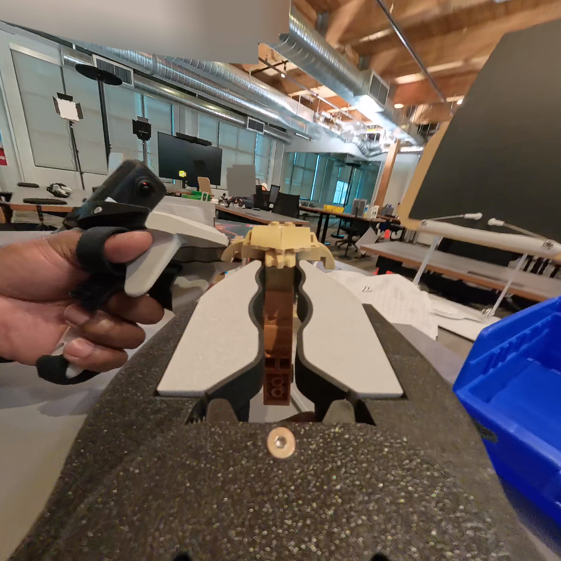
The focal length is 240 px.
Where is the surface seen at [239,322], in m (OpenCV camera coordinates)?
(-0.015, 0.015, 0.085)

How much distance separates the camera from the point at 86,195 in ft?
6.378

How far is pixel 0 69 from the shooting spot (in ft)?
12.555

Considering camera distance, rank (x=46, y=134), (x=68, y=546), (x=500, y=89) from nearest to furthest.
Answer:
(x=68, y=546)
(x=500, y=89)
(x=46, y=134)

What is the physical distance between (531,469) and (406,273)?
1762 mm

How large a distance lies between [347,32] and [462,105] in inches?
159.66

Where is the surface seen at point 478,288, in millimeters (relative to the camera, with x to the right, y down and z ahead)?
(1369, 54, 1627)

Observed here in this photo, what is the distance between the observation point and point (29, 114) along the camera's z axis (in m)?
4.161

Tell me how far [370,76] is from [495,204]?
438.8 cm

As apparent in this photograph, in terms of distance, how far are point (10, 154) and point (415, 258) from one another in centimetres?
651.8

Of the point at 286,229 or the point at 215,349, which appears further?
the point at 286,229

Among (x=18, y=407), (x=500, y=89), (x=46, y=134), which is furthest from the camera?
(x=46, y=134)

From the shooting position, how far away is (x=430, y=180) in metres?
0.521

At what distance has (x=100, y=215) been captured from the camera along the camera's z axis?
159 mm

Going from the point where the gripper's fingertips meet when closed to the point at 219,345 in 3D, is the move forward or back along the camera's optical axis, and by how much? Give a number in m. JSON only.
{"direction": "back", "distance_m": 0.068}

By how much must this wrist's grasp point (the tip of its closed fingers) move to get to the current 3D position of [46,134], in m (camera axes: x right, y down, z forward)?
(-4.338, -2.688, 4.216)

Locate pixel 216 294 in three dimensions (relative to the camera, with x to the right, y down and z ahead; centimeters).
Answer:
(-2.7, 0.6, 9.9)

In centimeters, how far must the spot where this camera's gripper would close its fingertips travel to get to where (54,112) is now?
671.8

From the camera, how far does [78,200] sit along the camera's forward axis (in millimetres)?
1654

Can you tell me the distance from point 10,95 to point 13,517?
667.5 cm

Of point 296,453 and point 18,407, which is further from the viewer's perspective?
point 18,407

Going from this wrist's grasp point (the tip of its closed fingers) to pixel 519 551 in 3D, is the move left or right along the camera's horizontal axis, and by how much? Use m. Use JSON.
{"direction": "right", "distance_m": 0.041}

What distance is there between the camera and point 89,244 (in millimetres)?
147

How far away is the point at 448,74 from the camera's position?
4230mm

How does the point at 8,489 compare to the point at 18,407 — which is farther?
the point at 18,407

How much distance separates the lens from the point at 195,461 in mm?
47

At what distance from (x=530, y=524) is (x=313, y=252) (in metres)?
0.232
